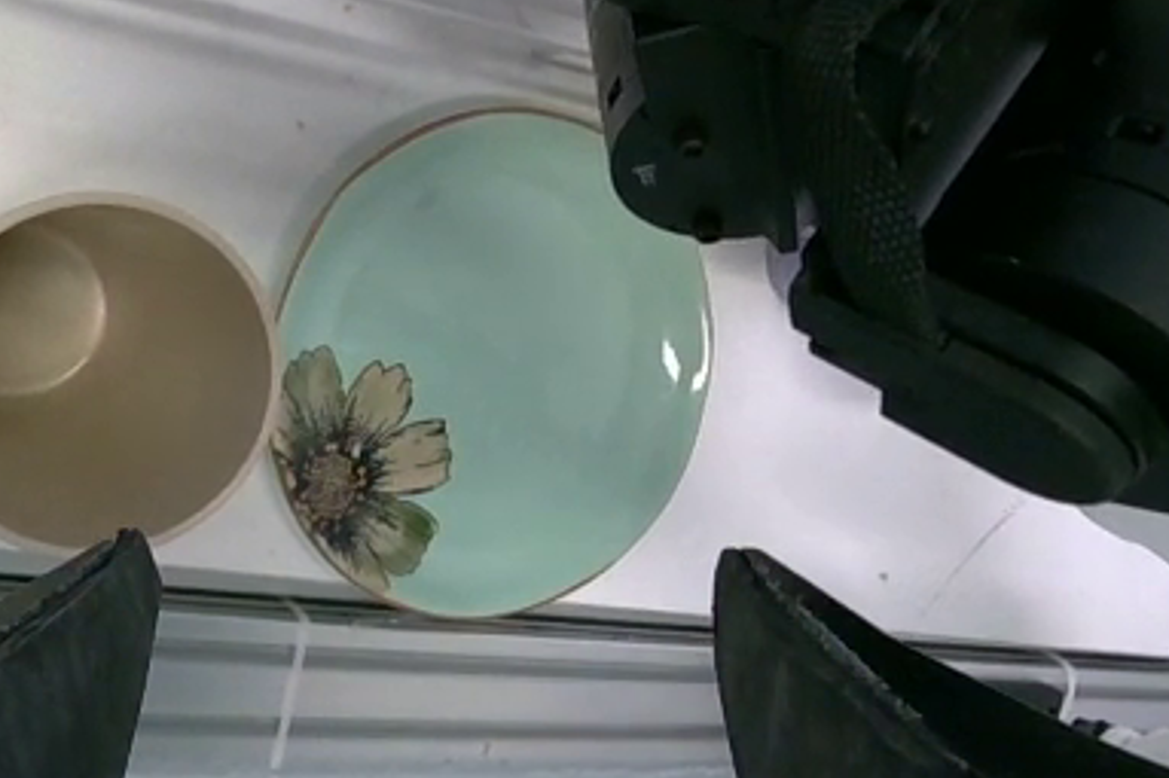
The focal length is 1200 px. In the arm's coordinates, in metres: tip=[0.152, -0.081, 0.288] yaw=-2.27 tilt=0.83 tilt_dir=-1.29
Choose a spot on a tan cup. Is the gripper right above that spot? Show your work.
Tan cup: at (93, 346)
Going straight down, the gripper lands at: (15, 305)
Offset right in the picture ~ 0.024 m
Offset up in the picture ~ -0.016 m
Picture right, in the arm's axes = (cos(yaw), sin(yaw)) = (cos(-2.27), sin(-2.27)) = (-0.644, -0.765)
Picture up, in the arm's axes = (-sin(yaw), cos(yaw)) = (0.765, -0.644)
Move = offset right * picture right + offset up * picture up = 0.024 * (-0.644, -0.765) + (-0.016) * (0.765, -0.644) = (-0.028, -0.008) m
New position = tip + move = (0.152, -0.081) + (-0.028, -0.008) = (0.124, -0.089) m
Length of the move = sqrt((-0.028)**2 + (-0.008)**2) = 0.029 m
Lined up (within 0.02 m)? 0.029 >= 0.02, so no
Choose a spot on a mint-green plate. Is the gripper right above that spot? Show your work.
Mint-green plate: at (499, 340)
Going straight down, the gripper lands at: (15, 305)
Offset right in the picture ~ 0.178 m
Offset up in the picture ~ -0.024 m
Picture right, in the arm's axes = (cos(yaw), sin(yaw)) = (cos(-2.27), sin(-2.27)) = (-0.644, -0.765)
Picture up, in the arm's axes = (-sin(yaw), cos(yaw)) = (0.765, -0.644)
Move = offset right * picture right + offset up * picture up = 0.178 * (-0.644, -0.765) + (-0.024) * (0.765, -0.644) = (-0.133, -0.121) m
New position = tip + move = (0.152, -0.081) + (-0.133, -0.121) = (0.019, -0.202) m
Length of the move = sqrt((-0.133)**2 + (-0.121)**2) = 0.180 m
Lined up (within 0.02 m)? 0.180 >= 0.02, so no
